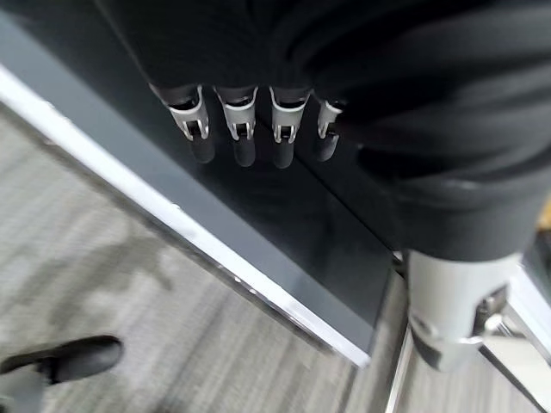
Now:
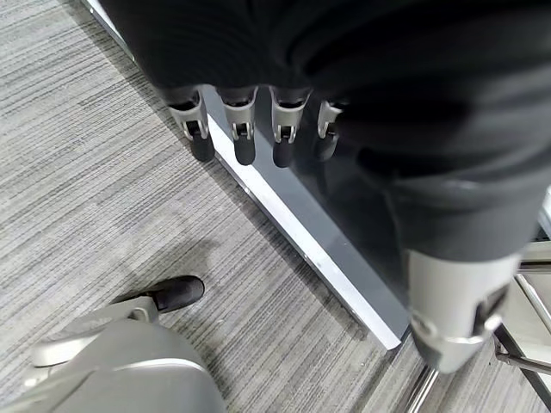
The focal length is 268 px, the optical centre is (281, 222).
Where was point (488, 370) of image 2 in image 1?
hidden
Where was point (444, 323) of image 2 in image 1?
on the gripper
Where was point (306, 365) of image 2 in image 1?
[287, 397]
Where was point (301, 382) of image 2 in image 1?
out of view
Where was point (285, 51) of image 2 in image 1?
on the gripper
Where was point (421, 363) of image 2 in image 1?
[384, 356]
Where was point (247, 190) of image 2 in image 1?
[201, 252]
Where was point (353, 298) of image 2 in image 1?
[323, 330]
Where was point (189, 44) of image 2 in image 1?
on the gripper
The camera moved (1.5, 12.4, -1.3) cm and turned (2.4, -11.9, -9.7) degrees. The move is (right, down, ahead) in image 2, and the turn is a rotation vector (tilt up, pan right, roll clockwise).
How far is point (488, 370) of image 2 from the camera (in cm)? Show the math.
Same point in image 1: hidden, so can't triangulate
Depth ≈ 89.6 cm
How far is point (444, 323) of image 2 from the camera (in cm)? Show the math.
Same point in image 1: it moves with the camera, so can't triangulate
Depth ≈ 6.7 cm
